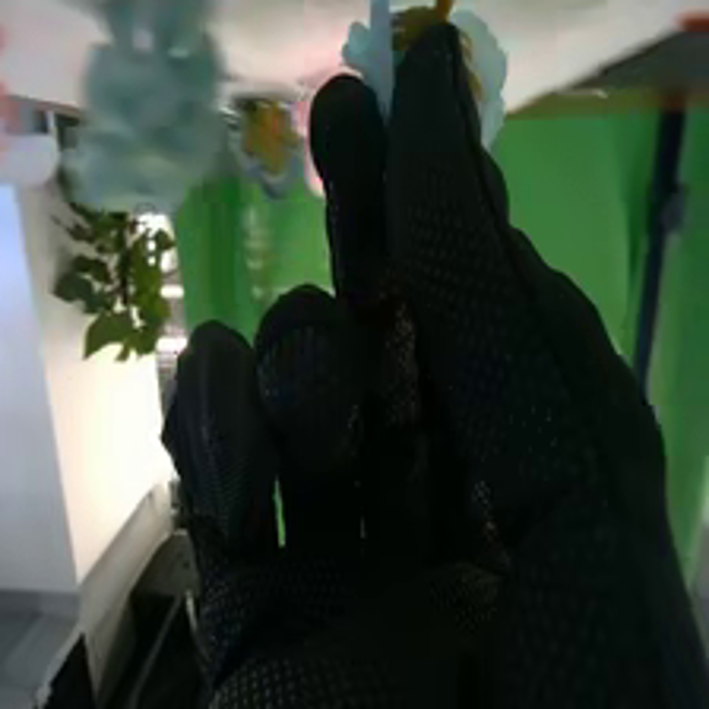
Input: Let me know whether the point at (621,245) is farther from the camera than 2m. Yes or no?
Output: No
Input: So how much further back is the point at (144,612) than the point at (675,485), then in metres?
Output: 1.74m
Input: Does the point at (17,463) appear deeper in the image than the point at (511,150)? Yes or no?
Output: Yes
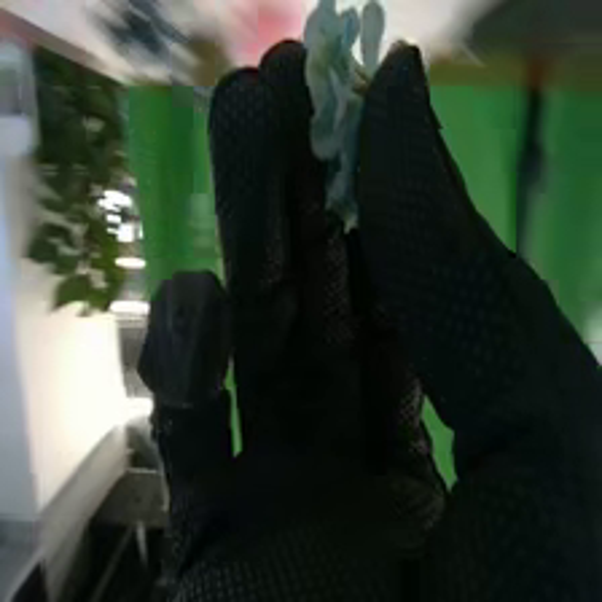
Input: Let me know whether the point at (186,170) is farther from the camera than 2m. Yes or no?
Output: No
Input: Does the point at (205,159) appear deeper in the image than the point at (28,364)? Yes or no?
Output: No
